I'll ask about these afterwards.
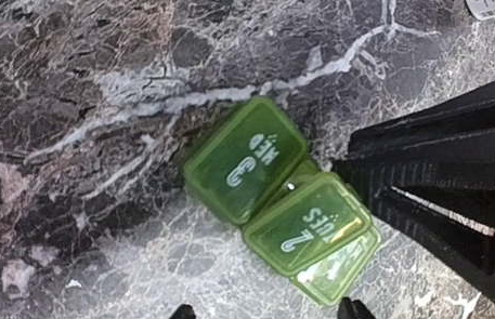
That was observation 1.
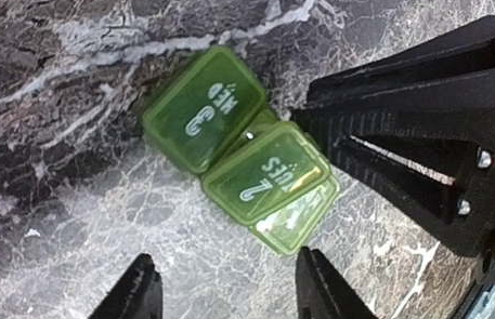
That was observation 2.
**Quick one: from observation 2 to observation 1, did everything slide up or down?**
down

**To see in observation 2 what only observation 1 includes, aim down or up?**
up

